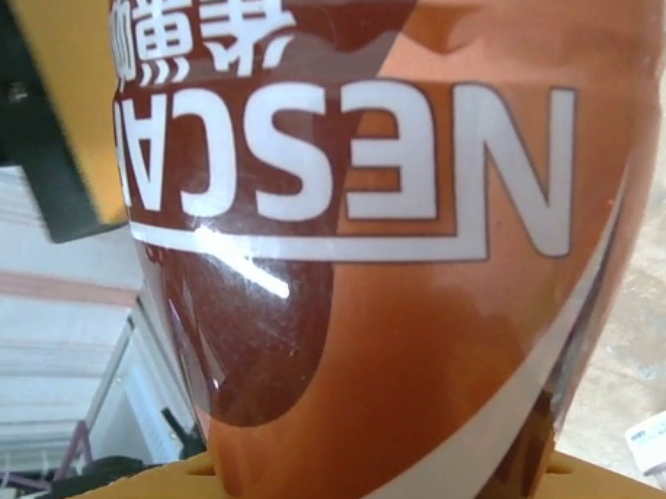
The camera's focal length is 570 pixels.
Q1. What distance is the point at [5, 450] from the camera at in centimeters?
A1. It's 70.0 cm away.

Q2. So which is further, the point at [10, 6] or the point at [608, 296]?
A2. The point at [10, 6], it's more distant.

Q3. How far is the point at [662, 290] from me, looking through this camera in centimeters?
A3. The camera is 26.0 cm from the point at [662, 290].

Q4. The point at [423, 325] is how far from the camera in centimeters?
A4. Roughly 5.2 cm from the viewpoint.

